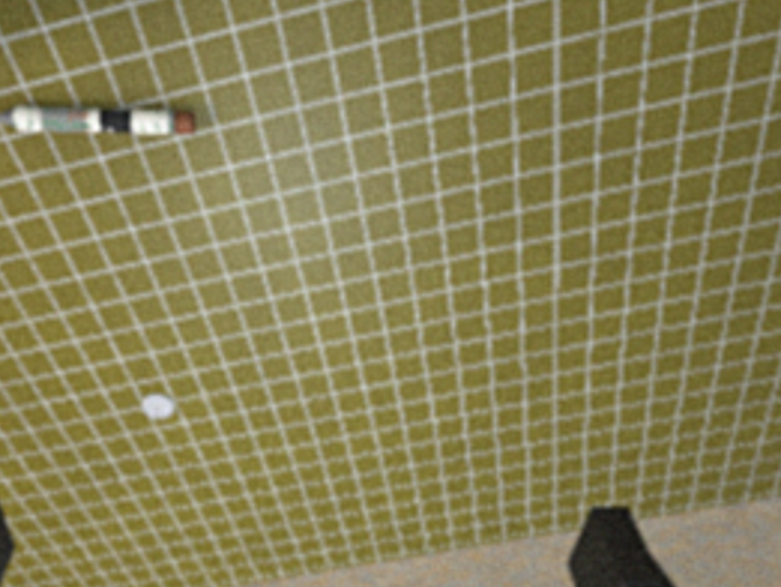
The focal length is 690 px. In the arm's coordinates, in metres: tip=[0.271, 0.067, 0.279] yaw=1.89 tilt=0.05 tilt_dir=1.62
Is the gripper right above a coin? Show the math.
Coin: at (157, 405)
Where the gripper would land: (281, 63)
Gap right in the picture ≈ -0.089 m
Gap up in the picture ≈ -0.239 m
Picture right, in the arm's axes = (cos(yaw), sin(yaw)) = (cos(1.89), sin(1.89)) = (-0.314, 0.949)
Picture up, in the arm's axes = (-sin(yaw), cos(yaw)) = (-0.949, -0.314)
Move = gap right × picture right + gap up × picture up = -0.089 × (-0.314, 0.949) + (-0.239) × (-0.949, -0.314) = (0.255, -0.009) m
New position = tip + move = (0.271, 0.067) + (0.255, -0.009) = (0.526, 0.058) m
Length of the move = √(0.255² + (-0.009)²) = 0.255 m
Lined up (within 0.02 m)? 0.255 ≥ 0.02, so no
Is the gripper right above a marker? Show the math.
Marker: at (100, 121)
Where the gripper would land: (281, 63)
Gap right in the picture ≈ -0.096 m
Gap up in the picture ≈ -0.028 m
Picture right, in the arm's axes = (cos(yaw), sin(yaw)) = (cos(1.89), sin(1.89)) = (-0.314, 0.949)
Picture up, in the arm's axes = (-sin(yaw), cos(yaw)) = (-0.949, -0.314)
Move = gap right × picture right + gap up × picture up = -0.096 × (-0.314, 0.949) + (-0.028) × (-0.949, -0.314) = (0.057, -0.082) m
New position = tip + move = (0.271, 0.067) + (0.057, -0.082) = (0.328, -0.015) m
Length of the move = √(0.057² + (-0.082)²) = 0.100 m
Lined up (within 0.02 m)? 0.100 ≥ 0.02, so no
